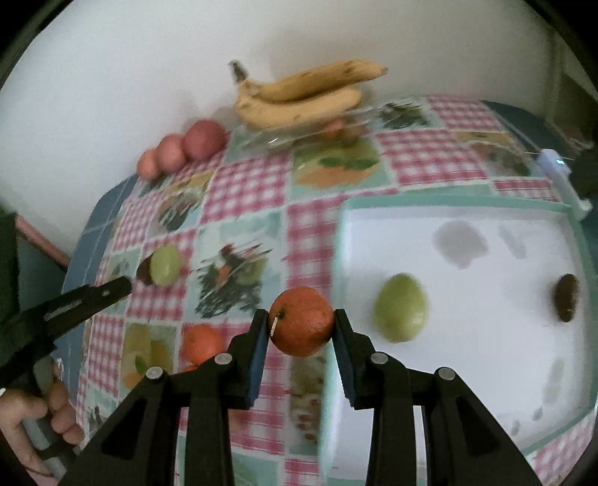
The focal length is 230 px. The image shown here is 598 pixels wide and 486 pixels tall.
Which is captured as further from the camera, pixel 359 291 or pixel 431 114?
pixel 431 114

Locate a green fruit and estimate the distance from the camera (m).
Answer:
[401,311], 0.138 m

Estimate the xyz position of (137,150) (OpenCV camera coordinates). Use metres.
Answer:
(-0.417, -0.277, 0.442)

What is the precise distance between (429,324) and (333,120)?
0.248 m

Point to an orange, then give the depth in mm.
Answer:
(300,322), 104 mm

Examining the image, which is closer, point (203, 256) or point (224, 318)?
point (224, 318)

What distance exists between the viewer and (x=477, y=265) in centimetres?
16.2

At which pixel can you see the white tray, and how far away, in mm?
[447,202], 177 mm

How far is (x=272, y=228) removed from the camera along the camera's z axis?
0.815 feet

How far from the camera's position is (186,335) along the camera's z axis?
18.6cm

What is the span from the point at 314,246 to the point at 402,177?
12.7cm

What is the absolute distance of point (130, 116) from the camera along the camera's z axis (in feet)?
1.166

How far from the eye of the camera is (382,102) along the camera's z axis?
32.0 centimetres

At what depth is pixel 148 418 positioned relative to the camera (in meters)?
0.042

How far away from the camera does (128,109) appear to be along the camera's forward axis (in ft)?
1.111

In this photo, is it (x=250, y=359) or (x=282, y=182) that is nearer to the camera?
(x=250, y=359)

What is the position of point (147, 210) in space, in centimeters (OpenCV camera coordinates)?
(-28.1, -8.7, 35.8)

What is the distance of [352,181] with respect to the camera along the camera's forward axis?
0.242 metres

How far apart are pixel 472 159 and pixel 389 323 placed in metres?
0.243

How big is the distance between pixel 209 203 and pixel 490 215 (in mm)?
349
